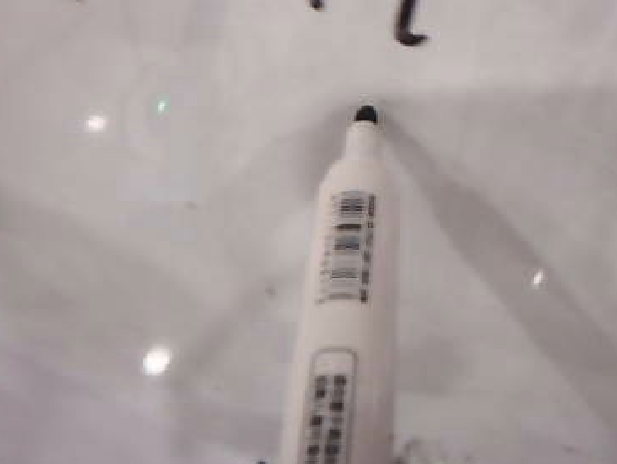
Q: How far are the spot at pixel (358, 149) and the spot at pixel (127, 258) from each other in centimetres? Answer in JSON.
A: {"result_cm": 9.5}
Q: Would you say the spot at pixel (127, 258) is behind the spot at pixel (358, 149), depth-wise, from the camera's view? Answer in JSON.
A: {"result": true}
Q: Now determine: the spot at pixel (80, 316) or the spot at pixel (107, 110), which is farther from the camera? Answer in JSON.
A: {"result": "spot at pixel (80, 316)"}
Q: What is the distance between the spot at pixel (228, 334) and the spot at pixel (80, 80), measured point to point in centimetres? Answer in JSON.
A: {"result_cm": 7.7}
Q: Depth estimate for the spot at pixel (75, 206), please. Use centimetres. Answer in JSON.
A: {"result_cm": 21.5}
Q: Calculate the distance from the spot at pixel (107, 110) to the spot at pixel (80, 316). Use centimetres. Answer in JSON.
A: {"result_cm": 7.4}
